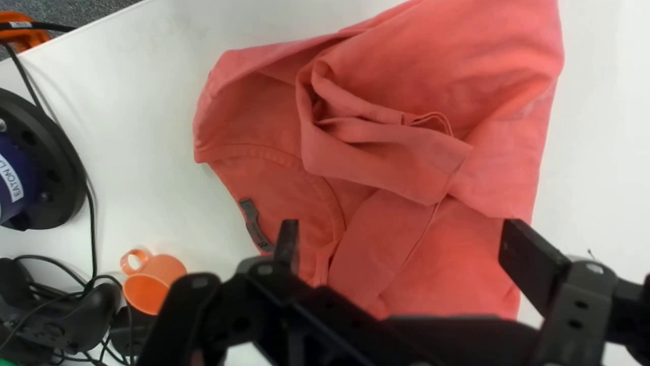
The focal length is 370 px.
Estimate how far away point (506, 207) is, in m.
0.29
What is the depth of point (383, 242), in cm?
30.3
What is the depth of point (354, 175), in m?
0.27
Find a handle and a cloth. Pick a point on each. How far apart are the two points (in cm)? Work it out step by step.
Handle: pixel (140, 253), depth ≈ 41.9 cm
Cloth: pixel (371, 125), depth ≈ 23.6 cm
Difference in the image plane ≈ 26.4 cm
Depth difference = 41.9 − 23.6 = 18.3 cm
Straight-line distance = √(difference in the image plane² + depth difference²) = √(26.4² + 18.3²) = 32.1 cm
